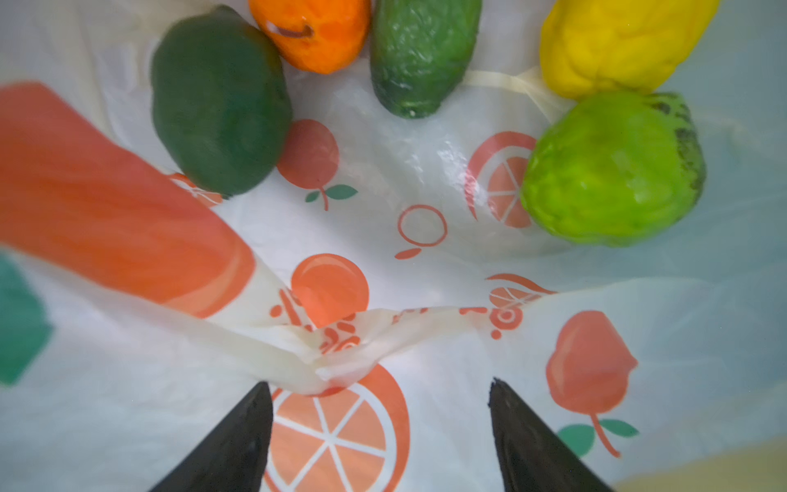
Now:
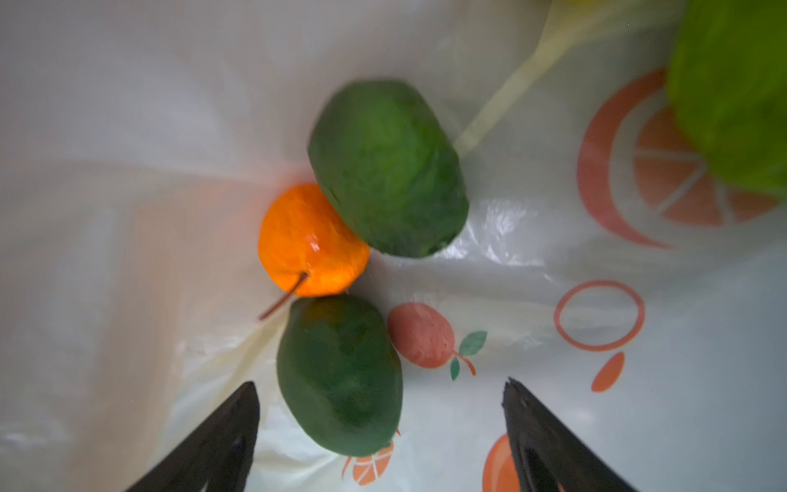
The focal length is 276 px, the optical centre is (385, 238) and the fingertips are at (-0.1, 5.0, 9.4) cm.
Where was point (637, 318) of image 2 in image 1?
[440, 237]
